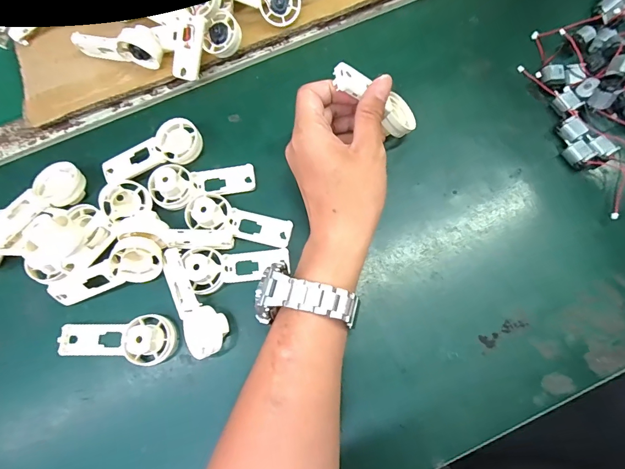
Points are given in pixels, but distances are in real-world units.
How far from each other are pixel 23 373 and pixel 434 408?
33.7 cm

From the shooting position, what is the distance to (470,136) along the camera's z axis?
1.162 feet

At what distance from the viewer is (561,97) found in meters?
0.346

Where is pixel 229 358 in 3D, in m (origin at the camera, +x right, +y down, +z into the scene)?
(-0.069, 0.103, 0.310)

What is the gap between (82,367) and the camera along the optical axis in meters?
0.306

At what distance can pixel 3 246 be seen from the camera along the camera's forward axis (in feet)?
1.019

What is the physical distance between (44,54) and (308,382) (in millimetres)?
429

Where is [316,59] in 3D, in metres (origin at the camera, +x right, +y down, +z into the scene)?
(0.004, -0.183, 0.388)

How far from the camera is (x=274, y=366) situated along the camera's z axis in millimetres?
250

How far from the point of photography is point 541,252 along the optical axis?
325 millimetres

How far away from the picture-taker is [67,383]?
30.5 centimetres

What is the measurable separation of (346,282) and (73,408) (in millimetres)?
245

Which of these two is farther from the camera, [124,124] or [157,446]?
[124,124]

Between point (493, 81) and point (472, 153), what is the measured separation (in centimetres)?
8.6

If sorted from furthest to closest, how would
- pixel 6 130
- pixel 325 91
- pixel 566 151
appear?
pixel 6 130
pixel 566 151
pixel 325 91

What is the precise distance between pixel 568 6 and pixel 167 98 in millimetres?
428

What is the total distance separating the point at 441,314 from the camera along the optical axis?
1.031ft

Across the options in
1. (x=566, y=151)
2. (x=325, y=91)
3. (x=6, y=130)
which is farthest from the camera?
(x=6, y=130)

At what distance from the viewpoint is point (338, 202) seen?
0.270 meters

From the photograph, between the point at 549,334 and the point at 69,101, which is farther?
the point at 69,101

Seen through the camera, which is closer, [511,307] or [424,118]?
[511,307]

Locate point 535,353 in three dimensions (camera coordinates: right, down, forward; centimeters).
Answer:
(18.2, 9.7, 30.3)

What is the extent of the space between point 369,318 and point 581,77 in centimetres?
29.9
